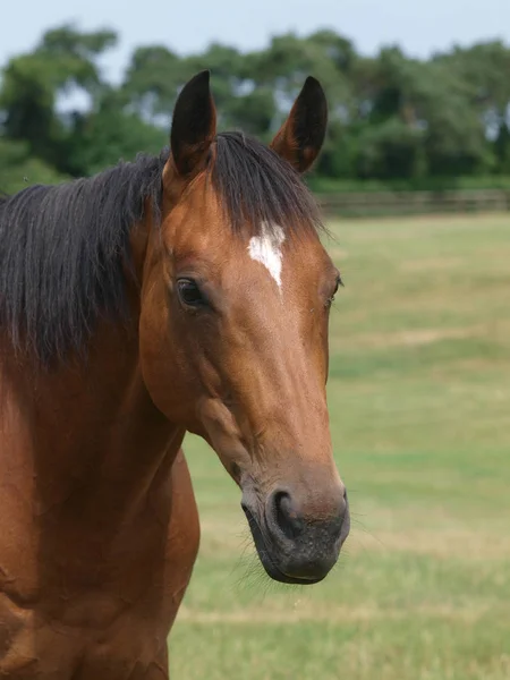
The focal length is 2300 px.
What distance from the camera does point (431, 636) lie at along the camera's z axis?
1252cm

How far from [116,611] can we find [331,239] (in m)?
1.27

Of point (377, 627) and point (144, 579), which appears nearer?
point (144, 579)

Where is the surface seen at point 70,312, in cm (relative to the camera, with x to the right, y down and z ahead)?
(-51, -8, 641)

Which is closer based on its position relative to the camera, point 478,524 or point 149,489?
point 149,489

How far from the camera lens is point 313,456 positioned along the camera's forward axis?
203 inches

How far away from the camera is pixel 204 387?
575cm

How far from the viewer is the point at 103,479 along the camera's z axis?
6547mm

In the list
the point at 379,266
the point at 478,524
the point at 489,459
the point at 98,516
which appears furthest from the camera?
the point at 379,266

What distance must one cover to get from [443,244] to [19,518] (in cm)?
6492

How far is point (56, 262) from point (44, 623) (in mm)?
1015

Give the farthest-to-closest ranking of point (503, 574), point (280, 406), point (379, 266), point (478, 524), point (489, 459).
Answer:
point (379, 266), point (489, 459), point (478, 524), point (503, 574), point (280, 406)

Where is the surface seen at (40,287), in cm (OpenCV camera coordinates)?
(-61, -15, 656)

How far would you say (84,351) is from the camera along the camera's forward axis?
21.2 ft

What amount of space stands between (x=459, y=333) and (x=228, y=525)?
30336 mm

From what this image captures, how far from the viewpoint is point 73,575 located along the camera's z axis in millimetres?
6441

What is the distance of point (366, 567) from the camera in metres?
16.6

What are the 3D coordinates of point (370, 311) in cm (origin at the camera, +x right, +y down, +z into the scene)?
(280, -70, 5609)

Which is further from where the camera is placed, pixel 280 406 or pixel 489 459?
pixel 489 459

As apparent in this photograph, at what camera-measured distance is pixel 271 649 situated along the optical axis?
39.8 ft

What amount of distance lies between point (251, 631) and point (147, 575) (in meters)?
6.31

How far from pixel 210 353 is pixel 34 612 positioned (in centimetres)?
114

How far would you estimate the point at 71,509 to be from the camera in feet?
21.4
